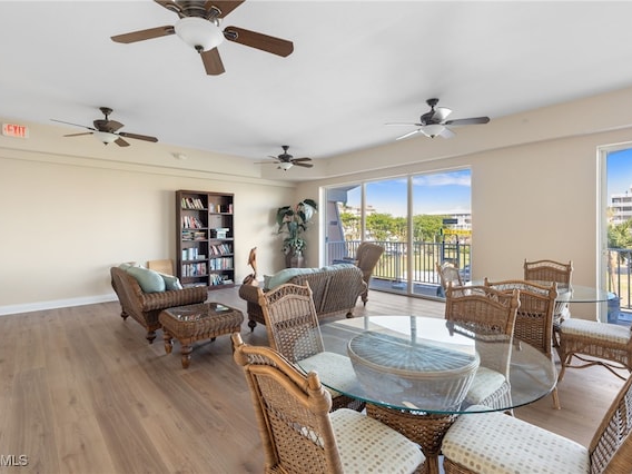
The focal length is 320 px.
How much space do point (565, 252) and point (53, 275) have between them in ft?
25.5

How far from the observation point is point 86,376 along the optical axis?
279 centimetres

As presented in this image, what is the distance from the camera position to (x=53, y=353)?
331 cm

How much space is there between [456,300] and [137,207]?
5.84m

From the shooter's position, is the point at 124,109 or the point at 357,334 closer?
the point at 357,334

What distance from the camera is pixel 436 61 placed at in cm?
310

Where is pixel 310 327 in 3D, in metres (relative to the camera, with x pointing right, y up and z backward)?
(-0.04, -0.62, -2.18)

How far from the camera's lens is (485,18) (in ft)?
8.10

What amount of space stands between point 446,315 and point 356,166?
4.93m

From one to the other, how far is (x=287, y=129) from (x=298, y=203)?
11.2ft

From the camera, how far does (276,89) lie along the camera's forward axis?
368cm

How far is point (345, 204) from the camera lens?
791 cm

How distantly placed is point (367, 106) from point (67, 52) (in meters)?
3.25

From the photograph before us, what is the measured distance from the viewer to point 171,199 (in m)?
6.44

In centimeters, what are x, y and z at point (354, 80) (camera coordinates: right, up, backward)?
(41, 169, -347)

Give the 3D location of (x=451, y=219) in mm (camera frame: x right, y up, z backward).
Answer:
(2443, 312, -5856)

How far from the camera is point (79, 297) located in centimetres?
535

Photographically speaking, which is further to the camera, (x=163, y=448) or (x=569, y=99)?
(x=569, y=99)

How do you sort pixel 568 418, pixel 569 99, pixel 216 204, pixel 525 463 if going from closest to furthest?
pixel 525 463
pixel 568 418
pixel 569 99
pixel 216 204

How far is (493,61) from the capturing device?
3117mm

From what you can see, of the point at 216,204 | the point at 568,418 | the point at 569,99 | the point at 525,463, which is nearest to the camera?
the point at 525,463

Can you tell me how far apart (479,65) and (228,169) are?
5.24 metres
